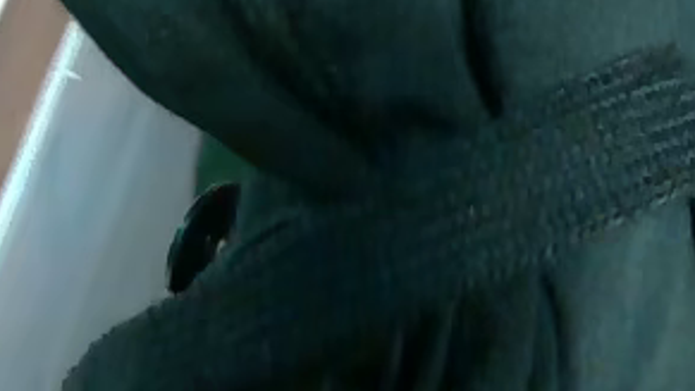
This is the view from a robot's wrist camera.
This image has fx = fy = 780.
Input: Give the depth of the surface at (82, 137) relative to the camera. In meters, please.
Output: 0.288 m
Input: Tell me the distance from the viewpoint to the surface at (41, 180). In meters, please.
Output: 0.275 m
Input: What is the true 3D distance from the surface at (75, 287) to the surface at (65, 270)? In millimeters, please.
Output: 8 mm
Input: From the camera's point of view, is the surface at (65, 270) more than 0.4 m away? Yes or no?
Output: no
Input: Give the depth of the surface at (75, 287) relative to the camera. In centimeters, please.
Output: 29.1 cm
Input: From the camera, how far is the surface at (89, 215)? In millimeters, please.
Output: 293 mm
